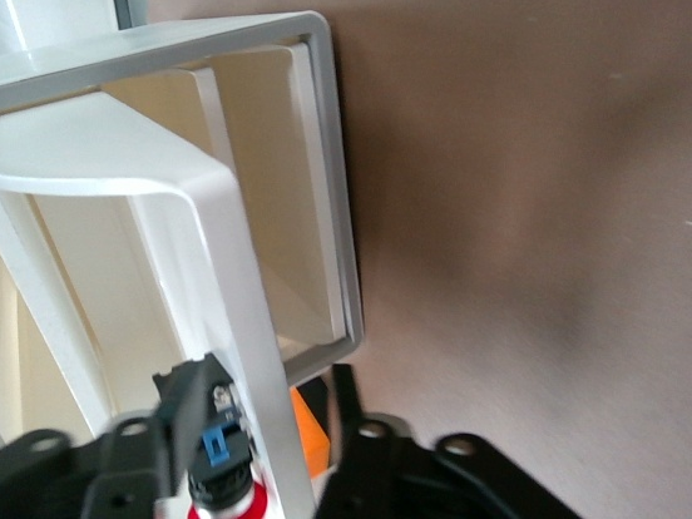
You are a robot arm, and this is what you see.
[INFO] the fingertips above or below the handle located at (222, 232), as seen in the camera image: Below.
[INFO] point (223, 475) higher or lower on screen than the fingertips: Lower.
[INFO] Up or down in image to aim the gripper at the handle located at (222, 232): Up.
